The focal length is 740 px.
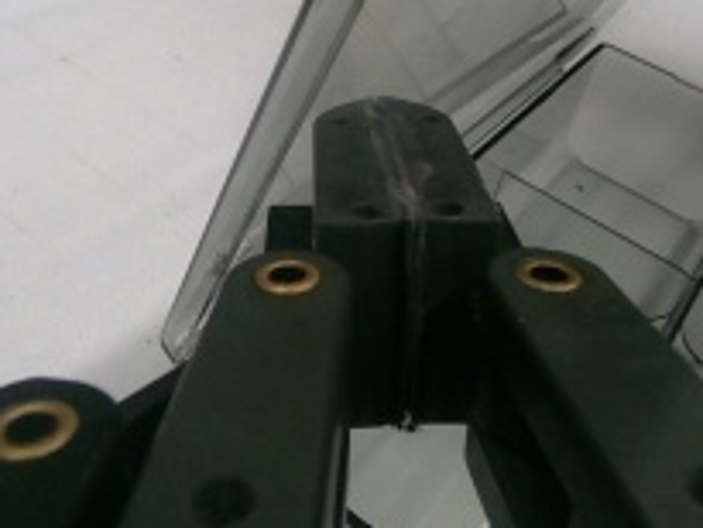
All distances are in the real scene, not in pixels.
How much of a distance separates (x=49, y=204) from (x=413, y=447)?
11.8cm

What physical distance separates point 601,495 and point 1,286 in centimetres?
16.4

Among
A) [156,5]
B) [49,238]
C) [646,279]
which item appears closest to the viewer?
[49,238]

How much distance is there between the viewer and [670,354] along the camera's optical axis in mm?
67

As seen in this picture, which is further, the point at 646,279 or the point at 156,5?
the point at 156,5

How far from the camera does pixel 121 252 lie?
0.20 meters

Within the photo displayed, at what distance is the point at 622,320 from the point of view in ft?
0.24

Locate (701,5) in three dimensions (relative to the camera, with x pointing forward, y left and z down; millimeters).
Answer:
(389, -186, -138)

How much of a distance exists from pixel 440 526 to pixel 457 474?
1.3cm

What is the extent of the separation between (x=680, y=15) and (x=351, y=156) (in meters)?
0.34

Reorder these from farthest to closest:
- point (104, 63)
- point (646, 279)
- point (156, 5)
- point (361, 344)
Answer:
1. point (156, 5)
2. point (104, 63)
3. point (646, 279)
4. point (361, 344)

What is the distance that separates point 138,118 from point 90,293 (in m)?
0.07

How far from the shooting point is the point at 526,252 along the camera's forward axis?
83 mm

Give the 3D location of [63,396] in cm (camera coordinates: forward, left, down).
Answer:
(6.5, 2.5, 1.1)

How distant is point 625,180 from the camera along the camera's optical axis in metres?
0.26

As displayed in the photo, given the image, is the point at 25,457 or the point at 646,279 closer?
the point at 25,457

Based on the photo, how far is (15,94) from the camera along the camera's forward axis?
233 mm

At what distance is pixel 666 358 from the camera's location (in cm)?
6.7

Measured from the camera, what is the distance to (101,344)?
6.95 inches

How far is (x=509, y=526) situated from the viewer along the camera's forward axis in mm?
79

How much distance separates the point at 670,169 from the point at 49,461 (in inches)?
9.12

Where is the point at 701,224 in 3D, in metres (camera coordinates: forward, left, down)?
(0.250, -0.117, -0.014)

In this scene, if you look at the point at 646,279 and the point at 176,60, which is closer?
the point at 646,279
